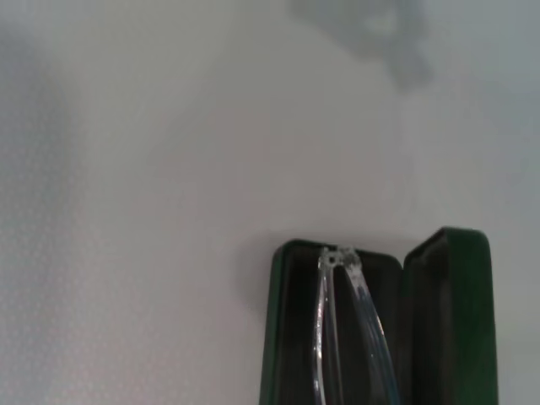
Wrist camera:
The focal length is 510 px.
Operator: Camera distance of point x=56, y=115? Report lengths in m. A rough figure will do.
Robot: 0.25
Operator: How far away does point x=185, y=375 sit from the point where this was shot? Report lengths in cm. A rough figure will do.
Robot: 23
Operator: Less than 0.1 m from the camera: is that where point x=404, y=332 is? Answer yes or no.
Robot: No.
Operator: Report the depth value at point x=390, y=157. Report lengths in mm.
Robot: 309
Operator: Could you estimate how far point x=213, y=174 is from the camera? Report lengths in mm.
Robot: 265
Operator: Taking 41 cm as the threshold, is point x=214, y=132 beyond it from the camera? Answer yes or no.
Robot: No.
